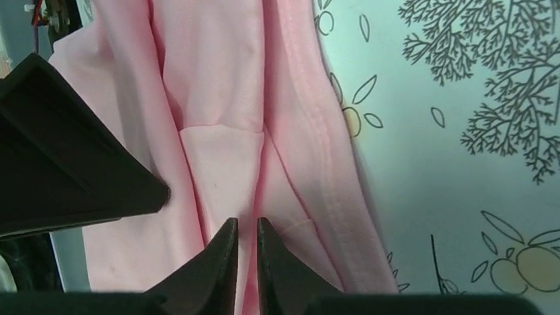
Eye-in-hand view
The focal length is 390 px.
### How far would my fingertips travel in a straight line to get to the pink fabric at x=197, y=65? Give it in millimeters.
around 70 millimeters

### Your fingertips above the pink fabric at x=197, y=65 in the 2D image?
no

